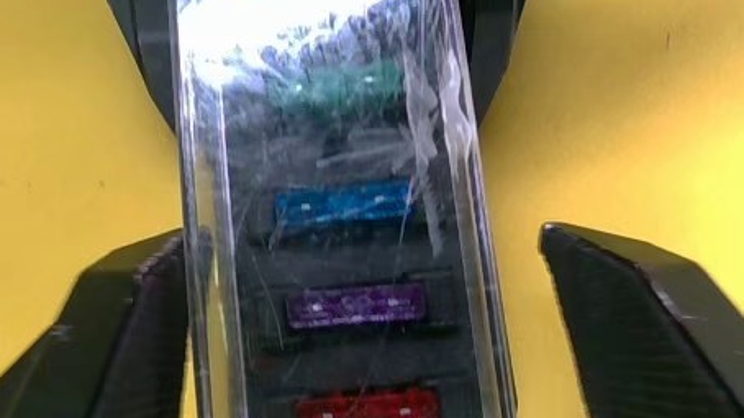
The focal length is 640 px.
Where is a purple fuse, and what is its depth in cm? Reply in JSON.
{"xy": [385, 300], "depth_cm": 8.5}
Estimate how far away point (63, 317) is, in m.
0.073
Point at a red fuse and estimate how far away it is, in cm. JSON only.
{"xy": [397, 413], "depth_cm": 8.4}
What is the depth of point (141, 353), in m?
0.075
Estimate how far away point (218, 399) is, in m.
0.088
